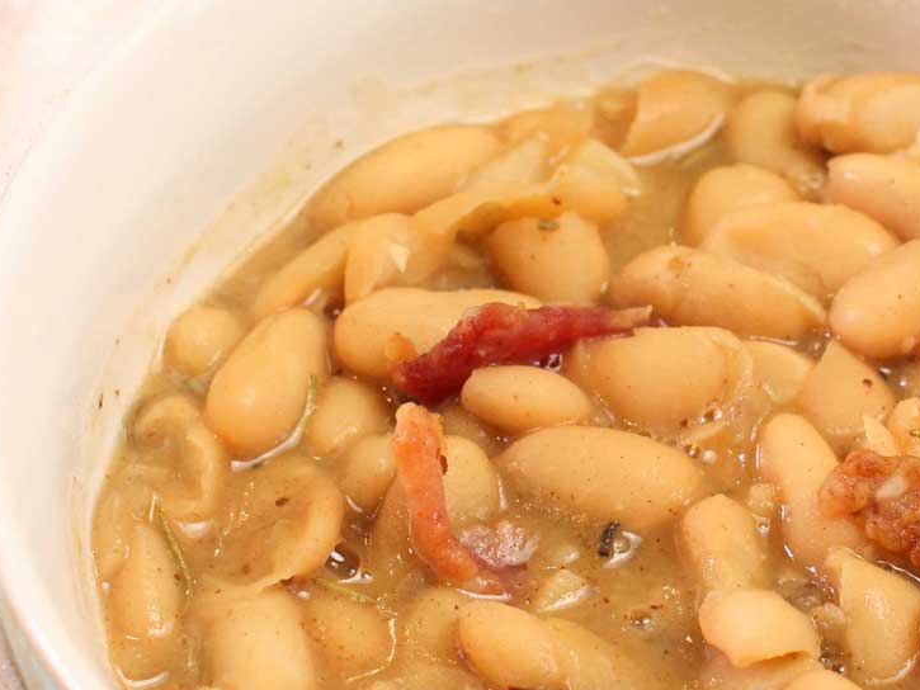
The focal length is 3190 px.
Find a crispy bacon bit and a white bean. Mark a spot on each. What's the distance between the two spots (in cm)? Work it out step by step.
Crispy bacon bit: pixel (506, 341), depth ≈ 27.2 cm
White bean: pixel (716, 292), depth ≈ 27.6 cm
Difference across the image ≈ 1.8 cm
Depth difference = 27.6 − 27.2 = 0.4 cm
Straight-line distance = √(difference across the image² + depth difference²) = √(1.8² + 0.4²) = 1.8 cm
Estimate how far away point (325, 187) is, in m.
0.297
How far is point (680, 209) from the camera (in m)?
0.295
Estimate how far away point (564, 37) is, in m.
0.307
